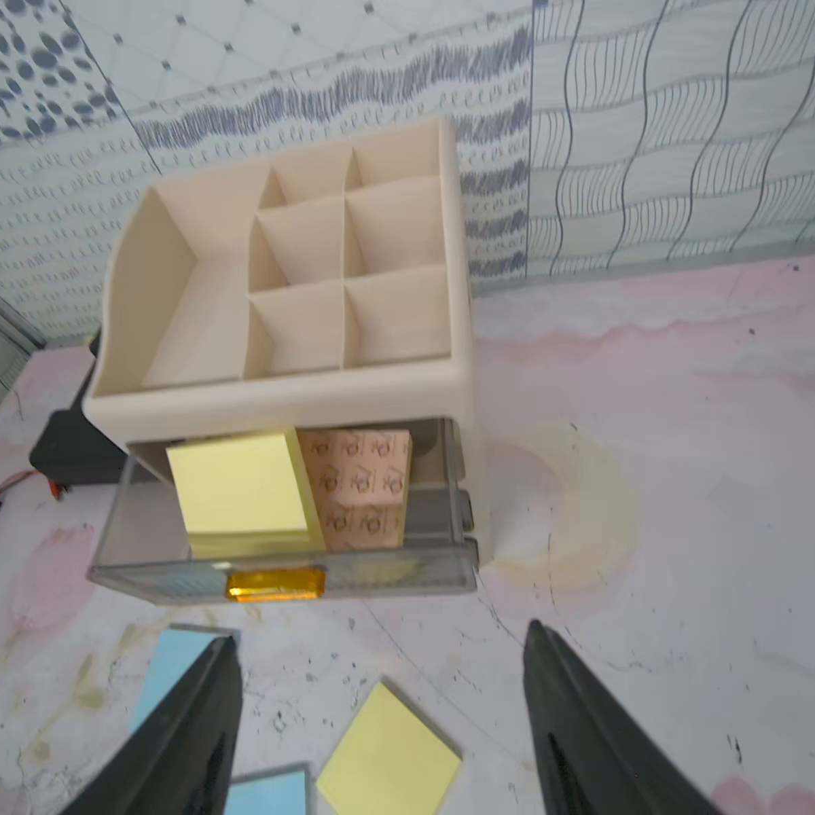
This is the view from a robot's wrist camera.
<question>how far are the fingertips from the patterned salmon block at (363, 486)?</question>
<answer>approximately 173 millimeters</answer>
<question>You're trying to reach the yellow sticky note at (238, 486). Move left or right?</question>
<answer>left</answer>
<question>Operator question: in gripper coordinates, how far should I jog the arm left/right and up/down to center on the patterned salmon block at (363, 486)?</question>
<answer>left by 10 millimeters, down by 74 millimeters</answer>
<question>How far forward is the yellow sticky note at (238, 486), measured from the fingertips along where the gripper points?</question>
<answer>approximately 133 millimeters</answer>
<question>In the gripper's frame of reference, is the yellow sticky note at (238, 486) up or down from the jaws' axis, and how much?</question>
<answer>down by 58 millimeters</answer>
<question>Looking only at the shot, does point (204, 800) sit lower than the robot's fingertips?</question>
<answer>yes</answer>
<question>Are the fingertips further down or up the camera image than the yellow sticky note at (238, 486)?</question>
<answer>down</answer>
